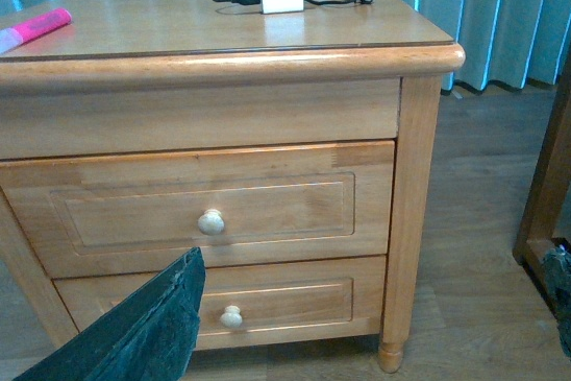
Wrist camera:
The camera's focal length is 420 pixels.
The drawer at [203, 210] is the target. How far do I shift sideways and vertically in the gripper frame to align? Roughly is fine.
The gripper should go 14 centimeters left and 18 centimeters down.
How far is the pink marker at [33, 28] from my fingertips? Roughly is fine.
I estimate 43 centimeters.
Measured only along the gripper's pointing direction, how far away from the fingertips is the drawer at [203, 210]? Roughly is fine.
26 centimeters along the approach axis.
